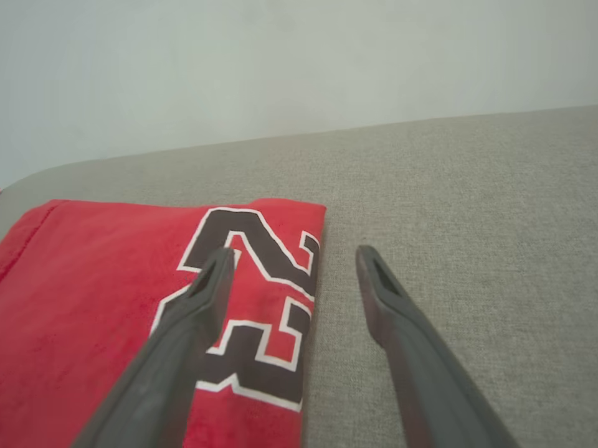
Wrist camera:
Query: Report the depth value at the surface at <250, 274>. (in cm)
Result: roughly 14.6 centimetres
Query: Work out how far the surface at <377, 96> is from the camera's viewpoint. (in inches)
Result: roughly 19.5 inches
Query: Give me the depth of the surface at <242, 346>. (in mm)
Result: roughly 120 millimetres
